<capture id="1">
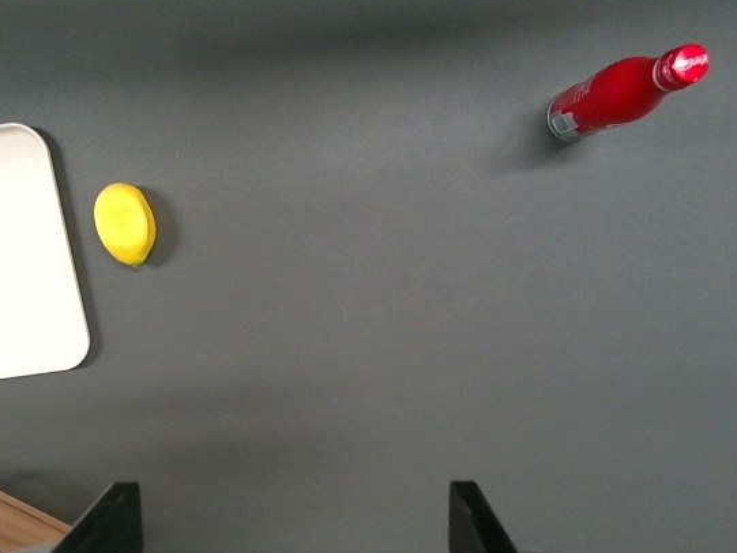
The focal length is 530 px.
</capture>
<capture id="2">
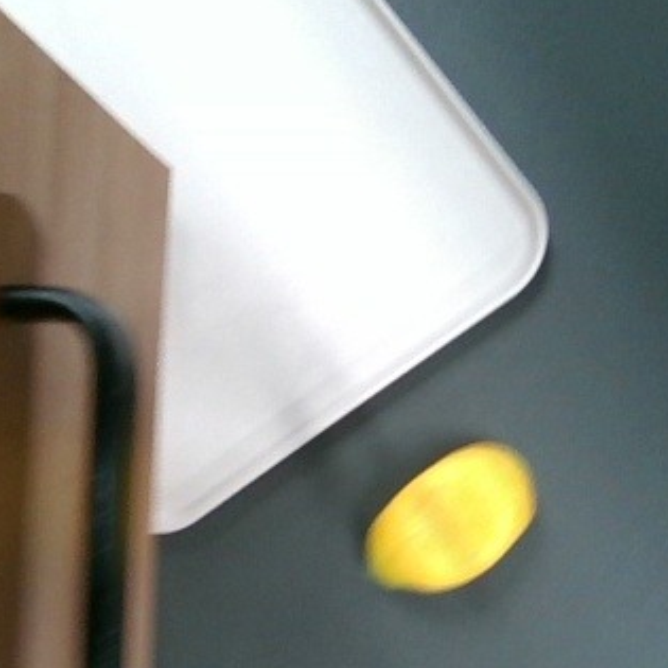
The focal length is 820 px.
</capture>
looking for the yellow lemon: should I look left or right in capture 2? Right
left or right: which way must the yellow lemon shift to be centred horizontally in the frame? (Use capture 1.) Right
